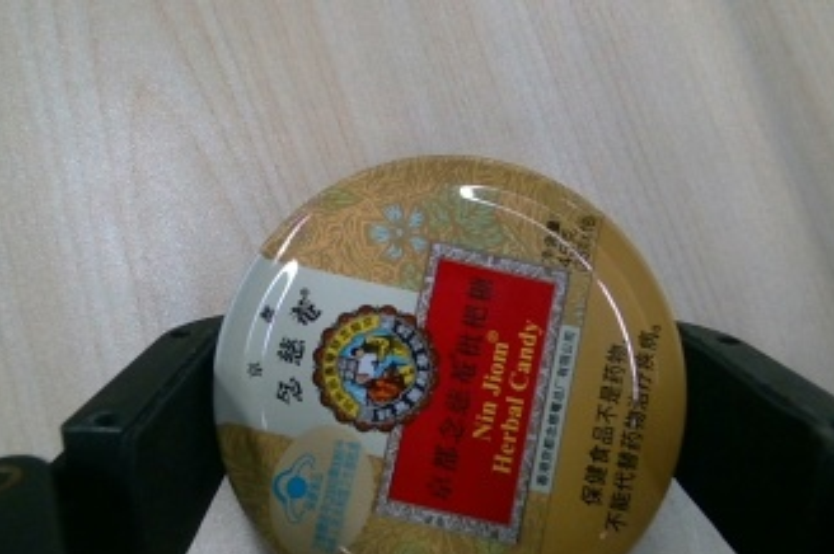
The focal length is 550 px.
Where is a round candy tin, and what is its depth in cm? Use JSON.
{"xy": [451, 379], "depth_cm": 8.1}
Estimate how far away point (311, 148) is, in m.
0.109
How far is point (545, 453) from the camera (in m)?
0.080
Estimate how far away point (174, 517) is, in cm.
6.9
